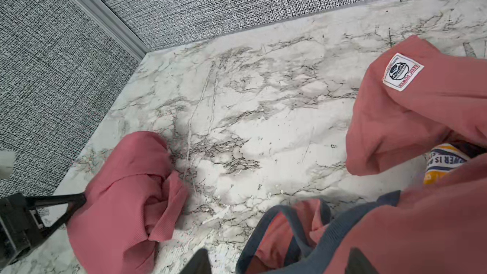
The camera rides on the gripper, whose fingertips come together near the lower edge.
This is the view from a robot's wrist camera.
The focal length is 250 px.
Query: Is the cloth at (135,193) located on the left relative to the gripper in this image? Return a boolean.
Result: true
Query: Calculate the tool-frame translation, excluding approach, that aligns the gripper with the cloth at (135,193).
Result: 19.6 centimetres left, then 15.0 centimetres down
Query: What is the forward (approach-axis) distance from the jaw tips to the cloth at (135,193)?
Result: 20.4 centimetres
